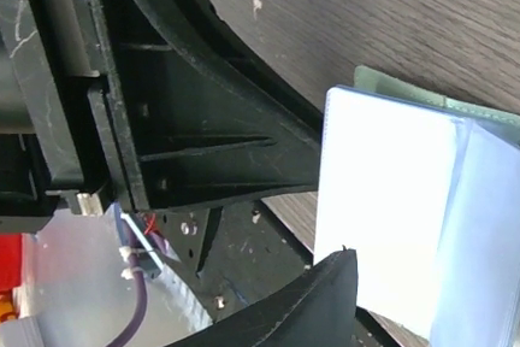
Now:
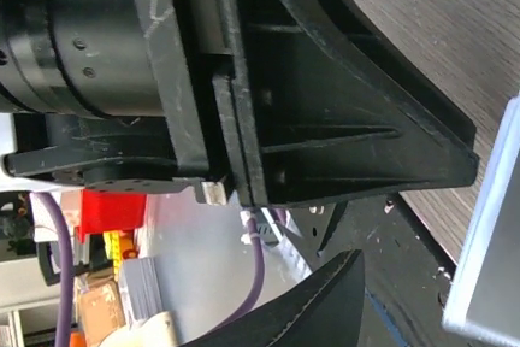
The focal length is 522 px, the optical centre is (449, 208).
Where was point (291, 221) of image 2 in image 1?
[169, 247]
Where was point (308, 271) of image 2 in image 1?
[191, 295]
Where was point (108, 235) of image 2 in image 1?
out of view
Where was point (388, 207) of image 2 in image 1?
[255, 217]
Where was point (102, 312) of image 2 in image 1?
out of view
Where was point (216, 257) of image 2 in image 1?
[100, 301]
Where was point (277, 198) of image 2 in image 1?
moved
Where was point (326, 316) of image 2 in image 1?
on the gripper
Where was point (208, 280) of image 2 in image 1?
[96, 326]
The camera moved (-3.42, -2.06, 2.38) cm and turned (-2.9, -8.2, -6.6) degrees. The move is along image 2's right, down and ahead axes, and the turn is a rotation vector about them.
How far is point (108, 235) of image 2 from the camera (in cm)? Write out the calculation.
Same point in image 1: out of view, so can't triangulate
Depth ≈ 81.9 cm
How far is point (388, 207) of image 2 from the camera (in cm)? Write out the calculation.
Same point in image 1: (255, 217)
Lens distortion: small
With the camera's turn undone = (255, 217) rotated by (2.9, 8.2, 6.6) degrees = (338, 173)
Shift in x = 338 − 388 = -50 px
Pixels from centre = 338 − 449 = -111 px
Depth = (focal length × move right − pixels from centre × move ahead) ÷ shift = (522 × (-3.42) − (-111) × 2.38) ÷ (-50) = (-1785.24 − (-264.18)) ÷ (-50) = -1521.06 ÷ (-50) = 30.4 cm
